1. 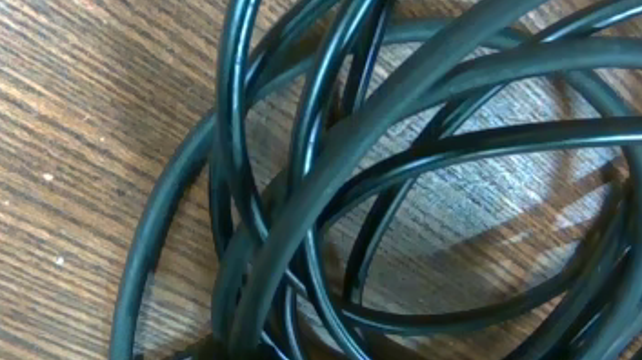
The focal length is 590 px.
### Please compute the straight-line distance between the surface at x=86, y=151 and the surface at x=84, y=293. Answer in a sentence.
They're about 26 mm apart.

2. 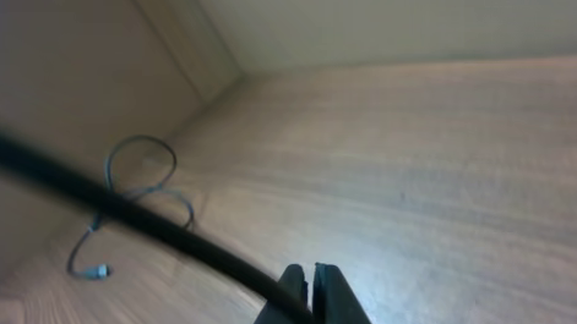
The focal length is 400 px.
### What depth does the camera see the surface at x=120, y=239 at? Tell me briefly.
Estimated at 578 mm.

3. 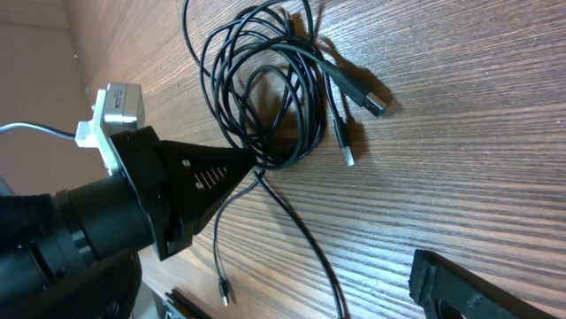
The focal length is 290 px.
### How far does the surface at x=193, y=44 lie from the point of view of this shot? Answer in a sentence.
I'd estimate 319 mm.

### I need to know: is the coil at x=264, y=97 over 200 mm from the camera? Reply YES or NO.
YES.

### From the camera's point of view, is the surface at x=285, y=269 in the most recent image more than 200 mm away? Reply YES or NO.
YES.

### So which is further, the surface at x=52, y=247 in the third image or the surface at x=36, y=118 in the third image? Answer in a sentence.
The surface at x=36, y=118 in the third image is farther.

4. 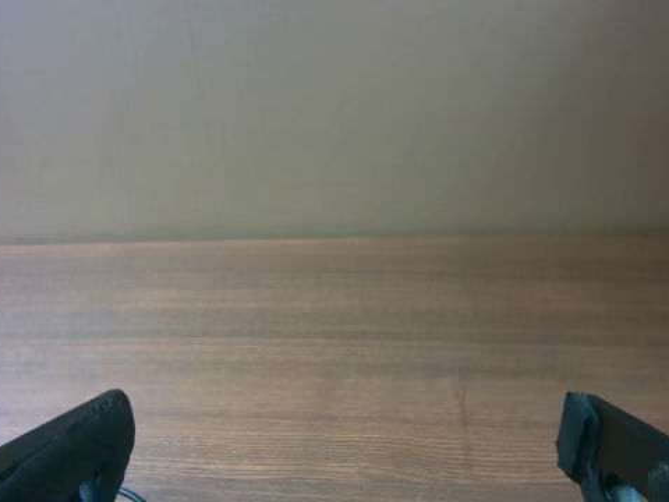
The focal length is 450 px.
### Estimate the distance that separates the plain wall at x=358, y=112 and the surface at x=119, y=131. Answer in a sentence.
That's roughly 321 mm.

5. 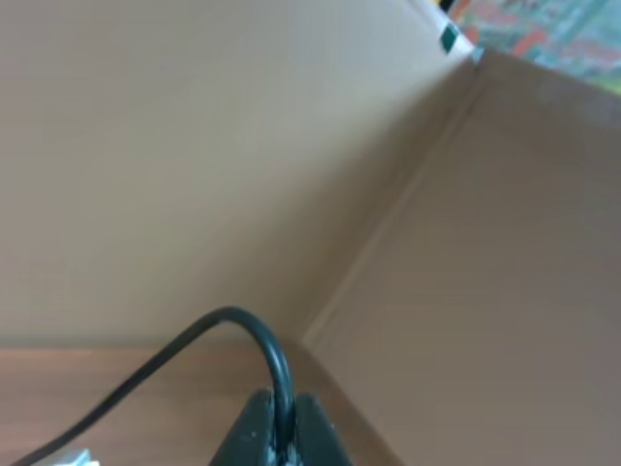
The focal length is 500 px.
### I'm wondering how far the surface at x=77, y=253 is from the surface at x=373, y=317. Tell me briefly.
Best guess: 637 mm.

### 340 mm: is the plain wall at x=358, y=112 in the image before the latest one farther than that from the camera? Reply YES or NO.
YES.

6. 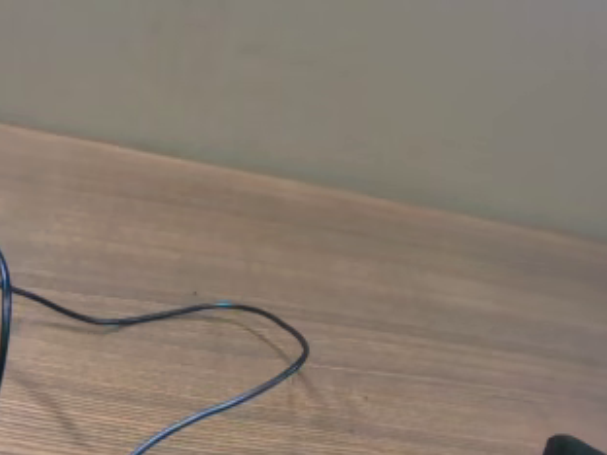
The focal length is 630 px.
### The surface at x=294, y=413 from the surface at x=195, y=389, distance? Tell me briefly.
About 57 mm.

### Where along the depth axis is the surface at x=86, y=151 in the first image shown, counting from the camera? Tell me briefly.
Maybe 89 mm.

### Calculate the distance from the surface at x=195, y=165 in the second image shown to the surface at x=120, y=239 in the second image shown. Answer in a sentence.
It comes to 148 mm.

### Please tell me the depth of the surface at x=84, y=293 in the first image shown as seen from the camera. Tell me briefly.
Approximately 98 mm.

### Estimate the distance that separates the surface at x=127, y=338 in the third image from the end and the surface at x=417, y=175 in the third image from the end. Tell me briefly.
Approximately 395 mm.

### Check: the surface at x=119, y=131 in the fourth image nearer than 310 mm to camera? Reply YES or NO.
NO.

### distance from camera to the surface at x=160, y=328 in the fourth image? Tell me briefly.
Somewhere near 462 mm.

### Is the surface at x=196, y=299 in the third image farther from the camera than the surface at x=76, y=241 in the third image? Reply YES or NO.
YES.

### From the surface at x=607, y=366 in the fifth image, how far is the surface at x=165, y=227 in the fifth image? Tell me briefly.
About 745 mm.

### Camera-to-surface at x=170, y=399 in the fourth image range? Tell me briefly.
About 369 mm from the camera.

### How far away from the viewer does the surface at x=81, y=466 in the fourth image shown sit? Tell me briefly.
Somewhere near 79 mm.

